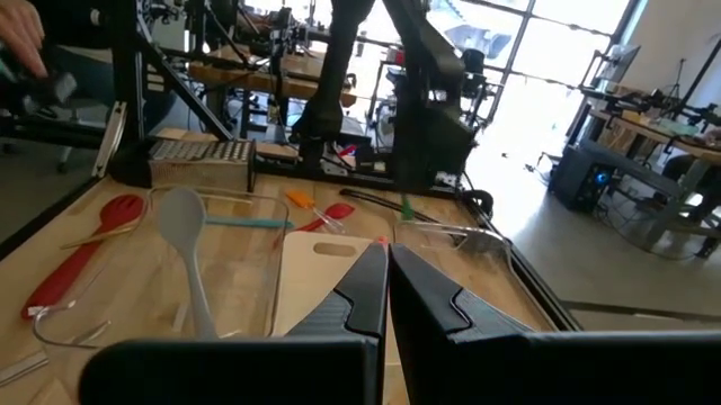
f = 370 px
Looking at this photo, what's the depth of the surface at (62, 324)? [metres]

Approximately 0.37 meters.

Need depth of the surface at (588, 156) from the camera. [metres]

I'd estimate 3.23 meters.

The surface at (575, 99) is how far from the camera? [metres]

That's 4.48 meters.

